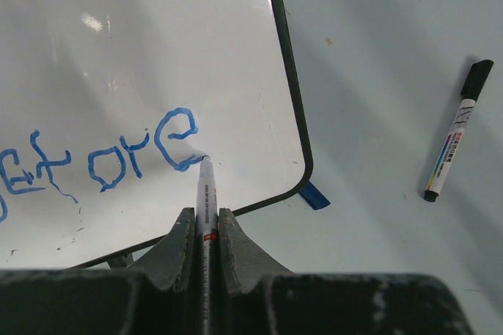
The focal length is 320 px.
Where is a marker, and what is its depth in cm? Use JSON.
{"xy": [479, 69], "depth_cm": 28.2}
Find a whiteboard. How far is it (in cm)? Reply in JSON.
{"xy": [72, 98], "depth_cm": 18.0}
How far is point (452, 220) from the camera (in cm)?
27.5
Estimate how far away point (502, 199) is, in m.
0.276
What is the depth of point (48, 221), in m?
0.228
